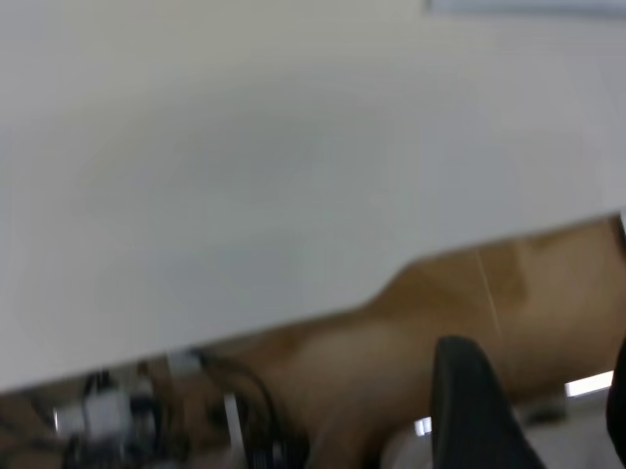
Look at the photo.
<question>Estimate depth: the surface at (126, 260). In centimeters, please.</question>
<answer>42.3 centimetres</answer>
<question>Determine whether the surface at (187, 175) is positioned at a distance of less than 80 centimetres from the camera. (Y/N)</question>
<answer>Y</answer>
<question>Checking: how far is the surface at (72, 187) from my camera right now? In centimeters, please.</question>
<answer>42.6 centimetres</answer>
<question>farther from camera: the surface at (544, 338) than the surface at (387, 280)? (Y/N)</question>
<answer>Y</answer>
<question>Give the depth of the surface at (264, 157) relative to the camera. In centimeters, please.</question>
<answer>43.7 centimetres</answer>
